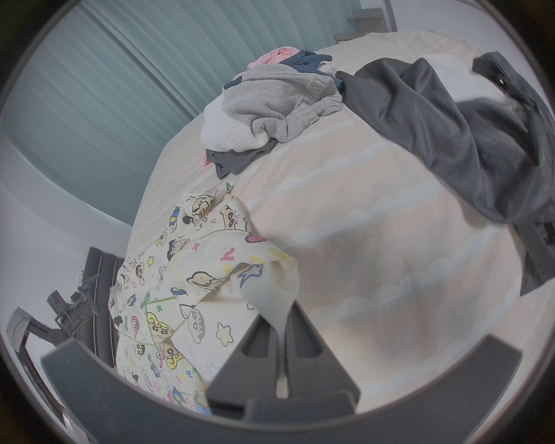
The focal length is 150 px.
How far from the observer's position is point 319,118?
23.1cm

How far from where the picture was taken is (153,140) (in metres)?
0.954

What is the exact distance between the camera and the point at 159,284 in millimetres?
197

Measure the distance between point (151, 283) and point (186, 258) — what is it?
0.507 feet

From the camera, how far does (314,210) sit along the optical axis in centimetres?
16.2

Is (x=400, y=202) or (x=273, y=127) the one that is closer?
(x=400, y=202)

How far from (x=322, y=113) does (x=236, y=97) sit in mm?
151

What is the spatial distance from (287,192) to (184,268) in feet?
0.494

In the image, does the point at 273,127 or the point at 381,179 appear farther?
the point at 273,127

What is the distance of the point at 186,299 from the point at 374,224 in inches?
8.97

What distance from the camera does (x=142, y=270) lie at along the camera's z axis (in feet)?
0.773

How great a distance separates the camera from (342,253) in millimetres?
131

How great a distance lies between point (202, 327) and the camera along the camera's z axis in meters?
0.142

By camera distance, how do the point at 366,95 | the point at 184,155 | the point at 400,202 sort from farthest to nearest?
the point at 184,155, the point at 366,95, the point at 400,202

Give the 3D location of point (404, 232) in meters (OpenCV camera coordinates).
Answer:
(0.117, 0.010, 0.112)

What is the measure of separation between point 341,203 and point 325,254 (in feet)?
0.190

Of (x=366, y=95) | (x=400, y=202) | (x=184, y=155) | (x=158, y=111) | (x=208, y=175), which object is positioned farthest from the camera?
(x=158, y=111)

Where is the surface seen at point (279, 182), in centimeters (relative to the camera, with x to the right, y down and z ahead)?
(0.3, -5.4, 20.0)

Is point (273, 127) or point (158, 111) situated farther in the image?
point (158, 111)

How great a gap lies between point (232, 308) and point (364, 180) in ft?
0.655

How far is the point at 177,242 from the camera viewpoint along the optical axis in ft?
0.703

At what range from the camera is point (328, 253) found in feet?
0.448

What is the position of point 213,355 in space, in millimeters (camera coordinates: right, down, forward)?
(-71, 149, 125)
